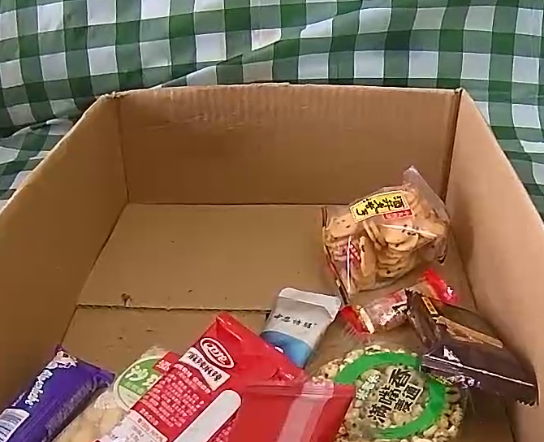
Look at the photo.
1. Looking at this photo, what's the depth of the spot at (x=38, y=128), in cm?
70.5 cm
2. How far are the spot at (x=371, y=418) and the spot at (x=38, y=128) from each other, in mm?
591 mm
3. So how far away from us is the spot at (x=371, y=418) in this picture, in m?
0.265 m
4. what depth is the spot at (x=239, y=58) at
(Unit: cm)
63.6 cm
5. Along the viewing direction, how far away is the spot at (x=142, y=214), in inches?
19.4 in
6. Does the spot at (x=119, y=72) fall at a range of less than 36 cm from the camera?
no
